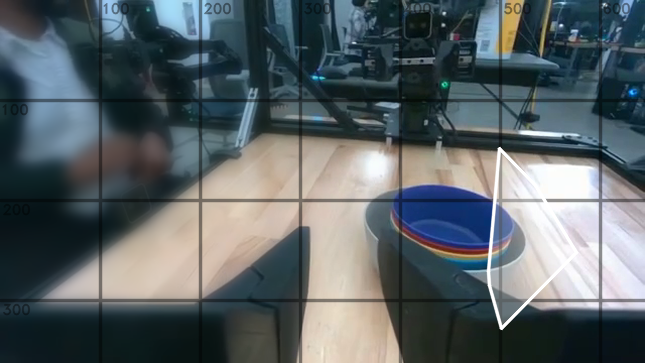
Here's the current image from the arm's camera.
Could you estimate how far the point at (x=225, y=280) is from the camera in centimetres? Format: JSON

{"value_cm": 33.9}

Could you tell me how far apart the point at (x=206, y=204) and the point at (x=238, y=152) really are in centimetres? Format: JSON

{"value_cm": 19.5}

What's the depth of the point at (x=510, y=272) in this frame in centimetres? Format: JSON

{"value_cm": 27.8}

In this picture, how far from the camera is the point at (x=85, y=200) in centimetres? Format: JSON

{"value_cm": 44.7}

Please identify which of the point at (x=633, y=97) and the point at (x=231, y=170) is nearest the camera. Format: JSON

{"value": "point at (x=231, y=170)"}

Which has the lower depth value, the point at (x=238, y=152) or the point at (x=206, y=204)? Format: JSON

{"value": "point at (x=206, y=204)"}

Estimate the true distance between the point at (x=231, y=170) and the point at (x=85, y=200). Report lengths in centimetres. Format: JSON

{"value_cm": 22.1}

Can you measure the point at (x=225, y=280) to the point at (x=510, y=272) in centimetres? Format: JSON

{"value_cm": 27.0}

